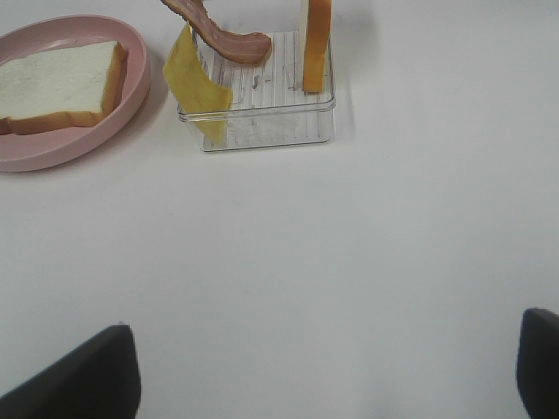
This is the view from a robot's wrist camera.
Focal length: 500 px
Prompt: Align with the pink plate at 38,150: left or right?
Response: The pink plate at 38,150? left.

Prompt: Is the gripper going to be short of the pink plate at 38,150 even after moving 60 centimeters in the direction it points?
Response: No

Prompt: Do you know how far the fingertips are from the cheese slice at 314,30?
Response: Around 36.7 centimeters to the cheese slice at 314,30.

